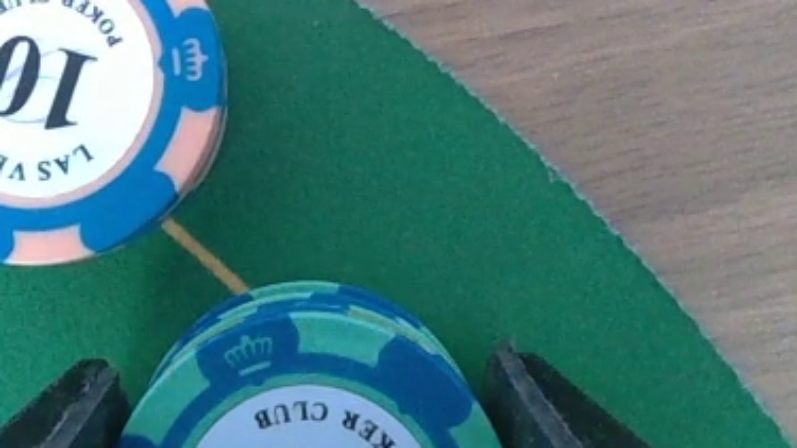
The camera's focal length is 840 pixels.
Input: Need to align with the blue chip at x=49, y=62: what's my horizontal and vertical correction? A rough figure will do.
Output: Left by 28 millimeters, up by 37 millimeters
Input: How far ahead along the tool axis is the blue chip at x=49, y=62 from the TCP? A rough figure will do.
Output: Roughly 12 millimeters
